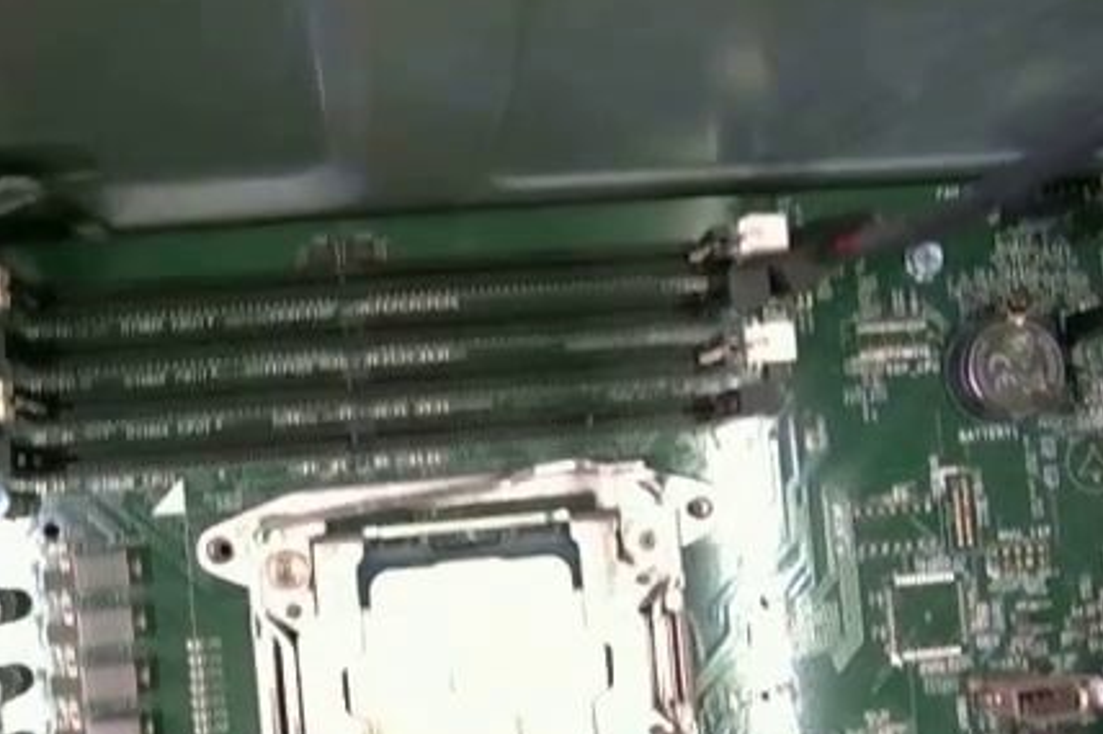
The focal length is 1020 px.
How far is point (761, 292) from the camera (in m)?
0.186
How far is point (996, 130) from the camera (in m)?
0.189
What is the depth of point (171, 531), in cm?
19.7
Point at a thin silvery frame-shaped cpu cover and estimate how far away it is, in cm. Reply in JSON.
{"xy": [475, 513], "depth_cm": 19.7}
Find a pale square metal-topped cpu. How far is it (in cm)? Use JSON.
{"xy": [480, 681], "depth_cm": 19.2}
